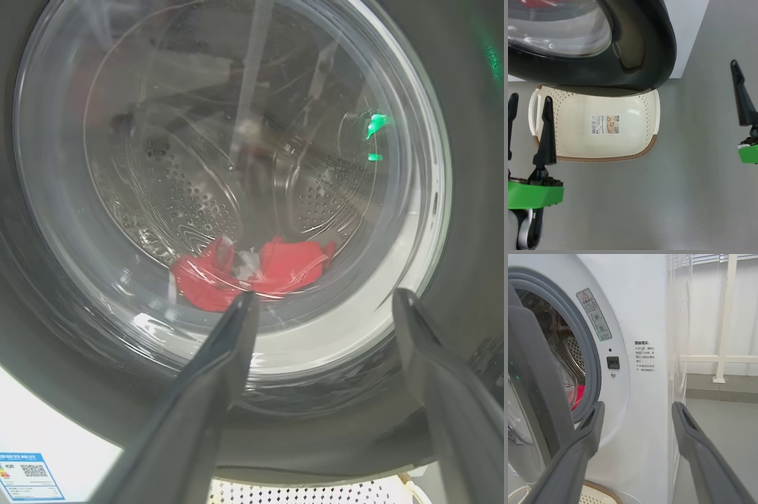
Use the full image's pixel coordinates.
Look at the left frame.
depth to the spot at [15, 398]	40 centimetres.
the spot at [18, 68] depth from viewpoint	26 centimetres.
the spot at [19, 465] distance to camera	45 centimetres.
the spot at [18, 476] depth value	47 centimetres.
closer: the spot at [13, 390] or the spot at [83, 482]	The spot at [13, 390].
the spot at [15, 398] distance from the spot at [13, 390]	1 centimetre.
